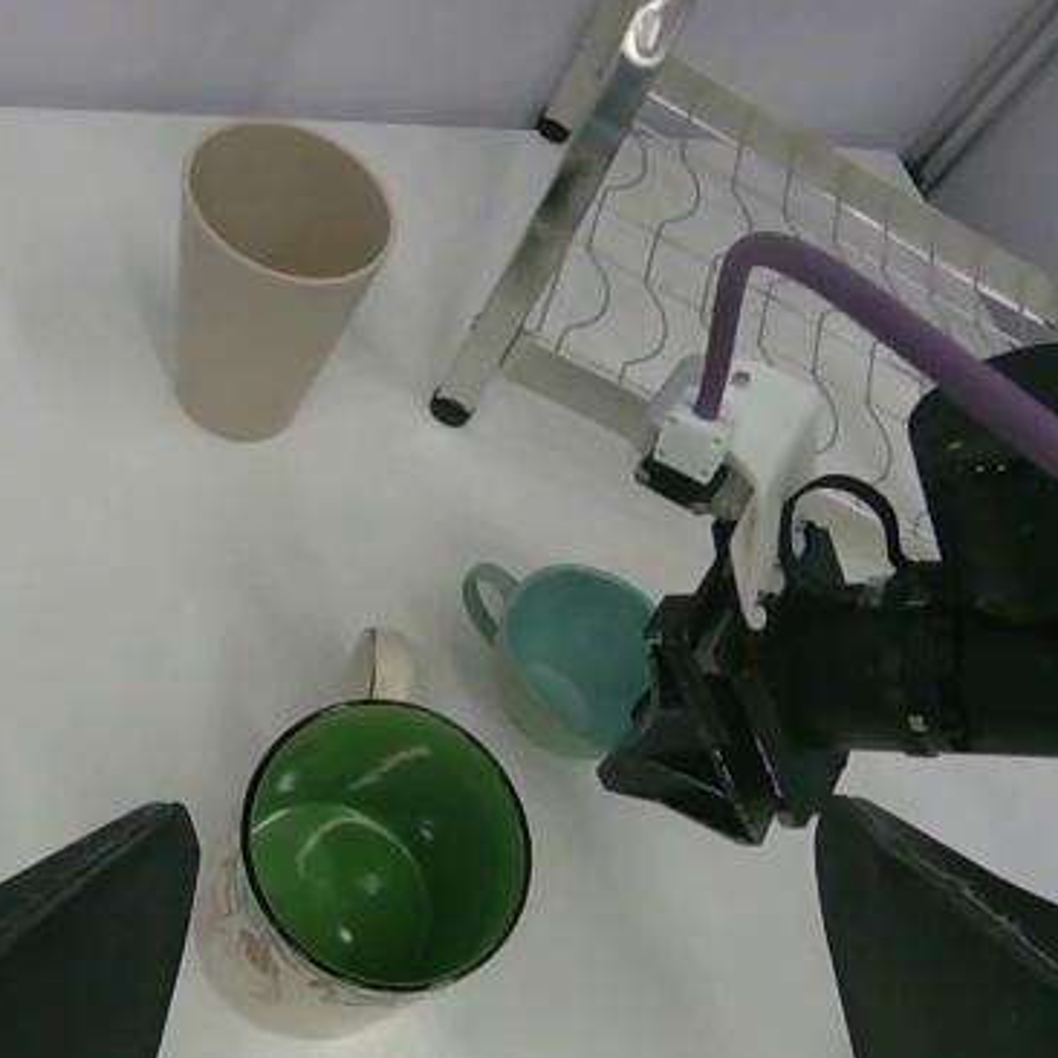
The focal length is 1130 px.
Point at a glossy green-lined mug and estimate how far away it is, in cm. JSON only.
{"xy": [374, 871], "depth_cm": 47.7}
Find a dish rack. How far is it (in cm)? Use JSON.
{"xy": [674, 169], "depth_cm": 69.0}
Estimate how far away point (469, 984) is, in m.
0.48
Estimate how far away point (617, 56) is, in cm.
45.5
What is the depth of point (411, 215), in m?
0.66
